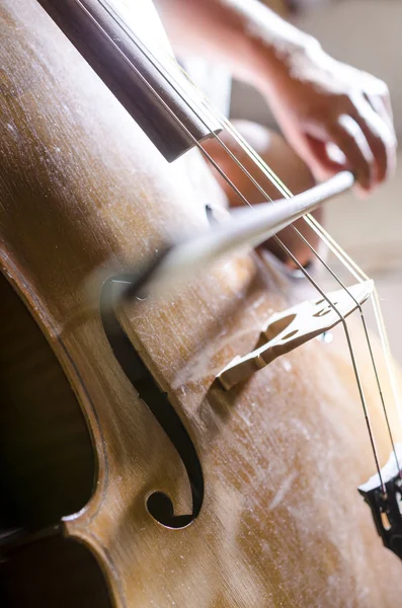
<question>Where along the depth axis is the f-hole at 154,404, counting from the camera?</question>
<answer>Roughly 0.403 meters.</answer>
<question>What distance is the cello bridge at 296,329 from the camera at?</question>
<answer>Looks like 0.428 meters.</answer>
<question>distance from the f-hole at 154,404 to the cello bridge at 296,329?</question>
<answer>approx 0.084 meters</answer>
<question>What's the depth of the spot at pixel 88,221 in this frame?</question>
<answer>I'd say 0.411 meters.</answer>
<question>depth of the spot at pixel 111,203</question>
<answer>Approximately 0.424 meters.</answer>
<question>Less than 0.17 meters between the lens and the spot at pixel 87,177?</question>
<answer>Nope.</answer>
<question>How far off is the spot at pixel 4,214 from whoever took this picture?</question>
<answer>Around 0.388 meters.</answer>
